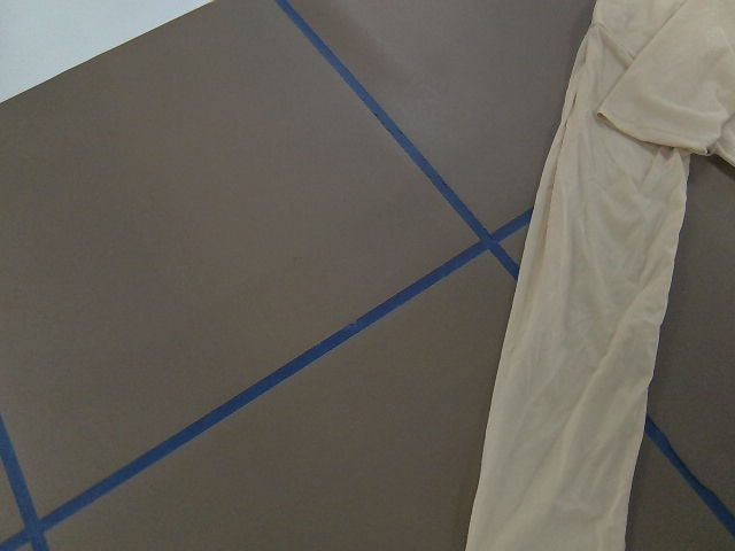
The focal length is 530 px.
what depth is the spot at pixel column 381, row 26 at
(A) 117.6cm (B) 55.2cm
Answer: B
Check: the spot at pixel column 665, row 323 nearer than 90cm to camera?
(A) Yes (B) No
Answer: A
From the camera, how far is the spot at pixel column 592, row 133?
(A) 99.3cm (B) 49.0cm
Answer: B
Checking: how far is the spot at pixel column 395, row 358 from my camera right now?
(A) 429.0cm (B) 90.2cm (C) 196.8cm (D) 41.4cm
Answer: D
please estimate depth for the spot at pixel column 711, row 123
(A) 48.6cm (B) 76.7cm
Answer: A
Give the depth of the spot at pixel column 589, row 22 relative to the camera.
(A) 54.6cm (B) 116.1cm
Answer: A
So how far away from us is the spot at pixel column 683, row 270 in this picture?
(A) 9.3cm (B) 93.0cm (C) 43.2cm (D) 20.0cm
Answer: C
